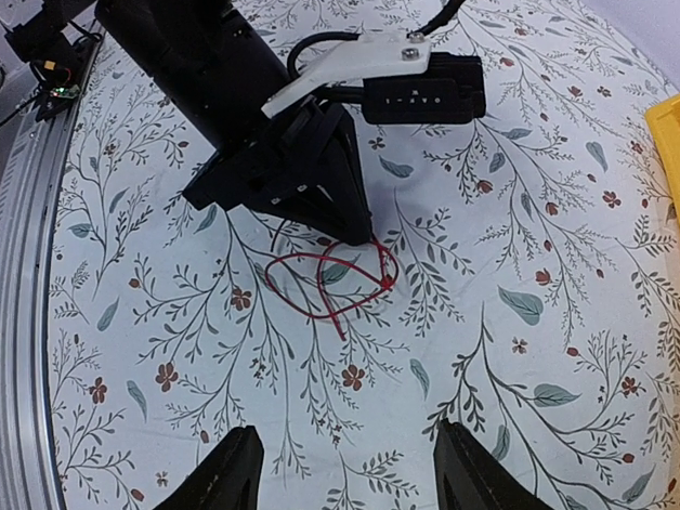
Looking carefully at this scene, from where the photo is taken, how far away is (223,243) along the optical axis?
0.254 metres

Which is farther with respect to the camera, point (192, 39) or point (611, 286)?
point (611, 286)

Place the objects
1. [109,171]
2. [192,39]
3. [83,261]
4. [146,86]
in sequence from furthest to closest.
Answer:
[146,86] > [109,171] > [83,261] > [192,39]

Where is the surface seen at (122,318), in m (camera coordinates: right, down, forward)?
(-0.160, 0.047, 0.237)

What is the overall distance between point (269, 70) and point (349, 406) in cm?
18.3

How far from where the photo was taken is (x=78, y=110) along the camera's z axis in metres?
0.364

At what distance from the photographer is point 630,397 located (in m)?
0.175

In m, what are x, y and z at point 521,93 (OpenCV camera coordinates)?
(0.165, -0.147, 0.287)

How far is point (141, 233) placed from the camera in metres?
0.267

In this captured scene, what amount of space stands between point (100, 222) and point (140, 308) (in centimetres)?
10.2

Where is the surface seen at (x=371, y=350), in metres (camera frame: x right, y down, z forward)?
(0.019, 0.056, 0.212)

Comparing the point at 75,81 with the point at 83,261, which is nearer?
the point at 83,261

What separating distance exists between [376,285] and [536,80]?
10.16 inches

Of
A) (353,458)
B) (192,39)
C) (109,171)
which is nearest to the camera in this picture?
(192,39)

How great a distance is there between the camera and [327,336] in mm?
219

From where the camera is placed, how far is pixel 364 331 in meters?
0.217

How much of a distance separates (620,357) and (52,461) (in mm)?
415

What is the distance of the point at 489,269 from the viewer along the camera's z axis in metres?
0.224

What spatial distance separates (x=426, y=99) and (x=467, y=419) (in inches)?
6.65

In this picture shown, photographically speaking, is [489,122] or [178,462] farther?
[489,122]

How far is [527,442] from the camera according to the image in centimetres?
17.7

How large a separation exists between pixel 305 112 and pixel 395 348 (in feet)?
0.456

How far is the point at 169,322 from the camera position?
23.2 cm
